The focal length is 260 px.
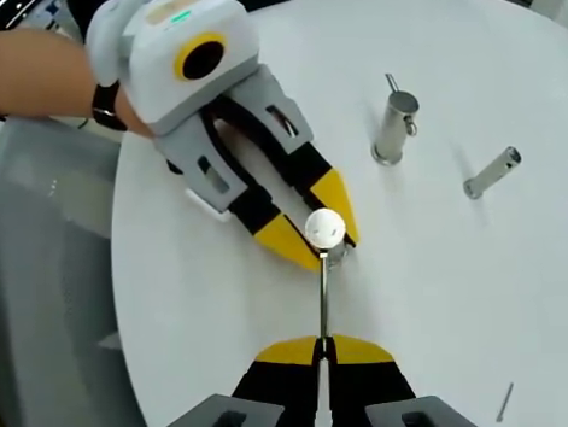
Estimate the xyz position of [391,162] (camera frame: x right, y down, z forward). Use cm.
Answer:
(8.3, -4.1, 18.5)

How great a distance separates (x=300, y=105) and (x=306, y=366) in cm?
20.9

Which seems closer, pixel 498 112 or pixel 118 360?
pixel 498 112

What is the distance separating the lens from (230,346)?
0.169 m

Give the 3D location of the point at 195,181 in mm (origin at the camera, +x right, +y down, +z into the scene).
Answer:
(-51, -18, 139)

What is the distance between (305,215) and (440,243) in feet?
0.341

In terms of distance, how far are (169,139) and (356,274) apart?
0.149 meters

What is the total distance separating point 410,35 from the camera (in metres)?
0.233

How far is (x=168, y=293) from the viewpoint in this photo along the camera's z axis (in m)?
0.190

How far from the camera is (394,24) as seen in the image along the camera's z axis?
24.4 centimetres

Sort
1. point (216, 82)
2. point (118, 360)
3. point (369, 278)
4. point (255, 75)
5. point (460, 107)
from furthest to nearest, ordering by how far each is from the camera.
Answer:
point (118, 360) > point (460, 107) > point (369, 278) > point (255, 75) > point (216, 82)

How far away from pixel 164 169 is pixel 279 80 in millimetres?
143

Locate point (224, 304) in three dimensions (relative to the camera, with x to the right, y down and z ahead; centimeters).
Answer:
(-4.6, 6.7, 17.9)

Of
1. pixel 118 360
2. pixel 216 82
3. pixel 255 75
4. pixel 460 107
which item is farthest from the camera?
pixel 118 360

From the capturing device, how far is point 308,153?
0.148 metres

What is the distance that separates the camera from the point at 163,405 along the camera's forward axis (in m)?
0.161

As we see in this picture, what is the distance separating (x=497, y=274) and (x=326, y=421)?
0.174 metres

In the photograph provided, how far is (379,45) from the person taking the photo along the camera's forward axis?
0.233 meters

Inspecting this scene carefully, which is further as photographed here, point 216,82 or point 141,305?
point 141,305

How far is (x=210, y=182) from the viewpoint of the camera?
0.141 meters

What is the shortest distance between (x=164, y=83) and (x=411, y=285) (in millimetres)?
191

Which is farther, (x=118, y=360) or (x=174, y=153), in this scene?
(x=118, y=360)

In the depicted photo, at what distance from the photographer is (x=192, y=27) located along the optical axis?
0.080 m
